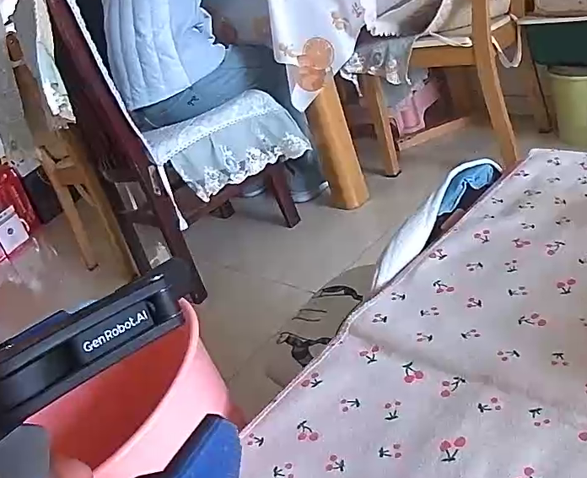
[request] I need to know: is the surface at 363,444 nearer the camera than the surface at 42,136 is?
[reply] Yes.
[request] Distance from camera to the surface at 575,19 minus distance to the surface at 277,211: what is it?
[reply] About -0.50 metres.
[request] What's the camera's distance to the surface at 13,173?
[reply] About 2.77 metres.
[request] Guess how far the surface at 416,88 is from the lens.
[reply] About 1.79 metres.
